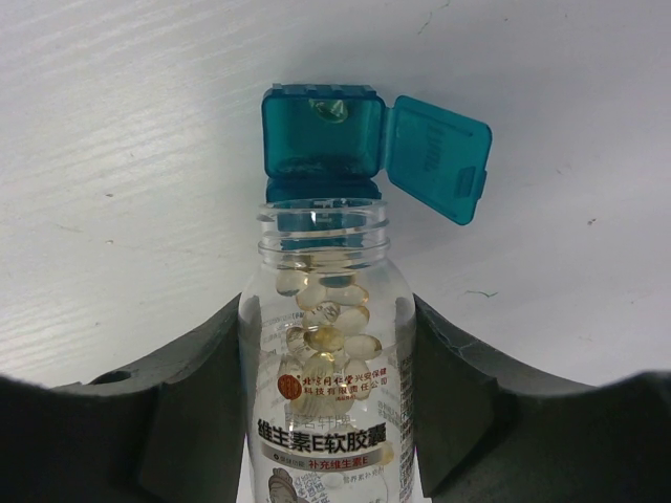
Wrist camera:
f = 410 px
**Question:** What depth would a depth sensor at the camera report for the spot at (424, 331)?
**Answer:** 0.108 metres

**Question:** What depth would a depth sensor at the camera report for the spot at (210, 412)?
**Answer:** 0.088 metres

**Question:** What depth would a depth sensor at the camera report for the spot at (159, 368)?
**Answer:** 0.080 metres

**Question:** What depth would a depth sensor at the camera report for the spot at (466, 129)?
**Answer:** 0.103 metres

